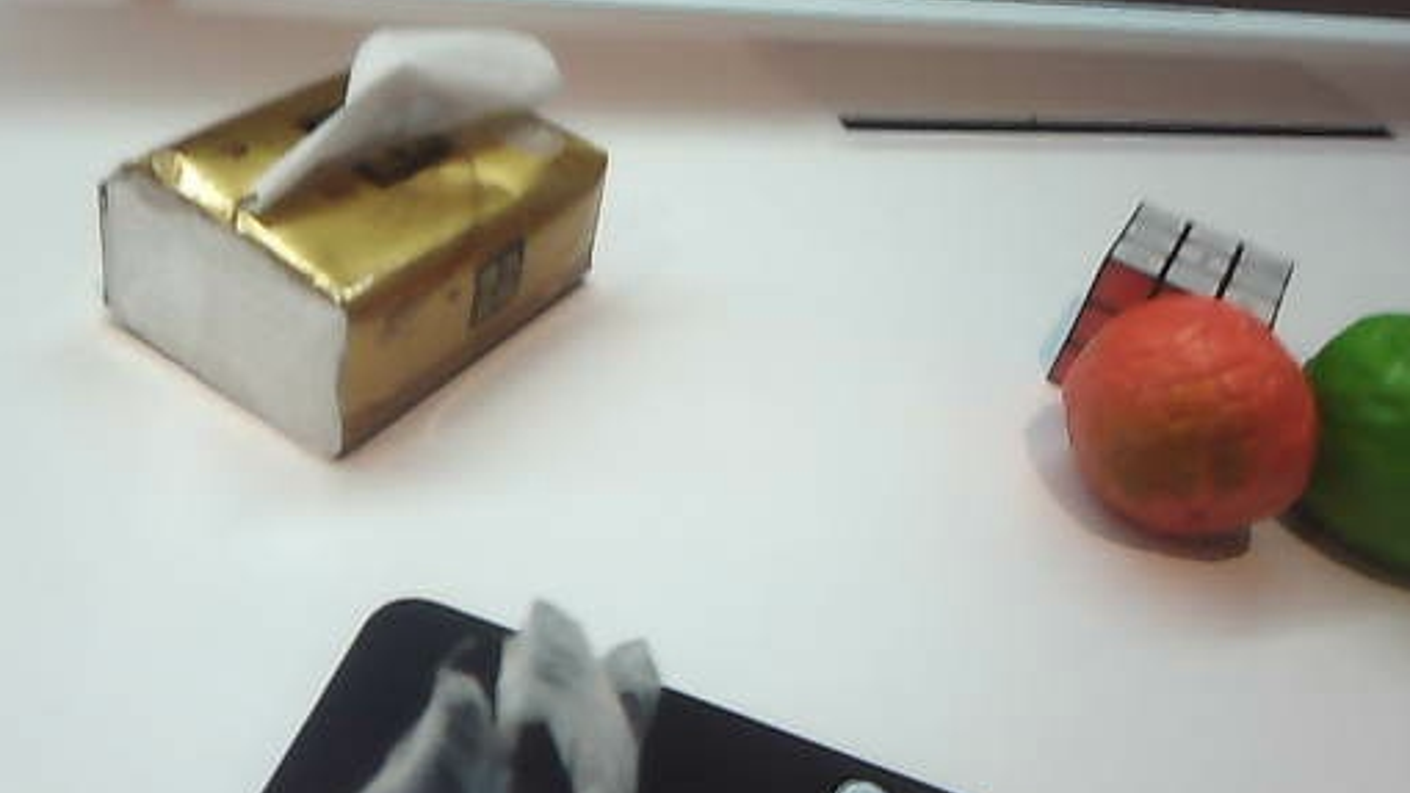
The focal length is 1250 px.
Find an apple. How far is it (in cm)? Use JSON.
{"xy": [1397, 443], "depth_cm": 38.5}
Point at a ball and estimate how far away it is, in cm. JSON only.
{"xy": [1192, 415], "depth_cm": 37.1}
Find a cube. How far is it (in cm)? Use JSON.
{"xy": [1173, 280], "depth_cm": 43.2}
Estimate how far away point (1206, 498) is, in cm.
37.8
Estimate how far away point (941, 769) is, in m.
0.32
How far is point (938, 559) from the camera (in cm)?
37.9
